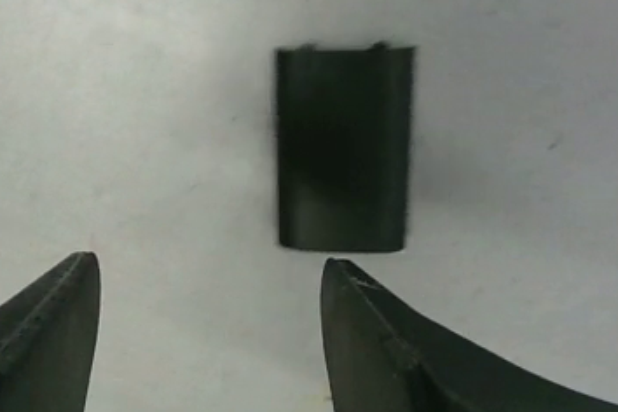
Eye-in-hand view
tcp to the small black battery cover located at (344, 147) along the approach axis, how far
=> Approx. 5.6 centimetres.
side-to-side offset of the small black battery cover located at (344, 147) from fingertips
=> 3.9 centimetres to the right, roughly.
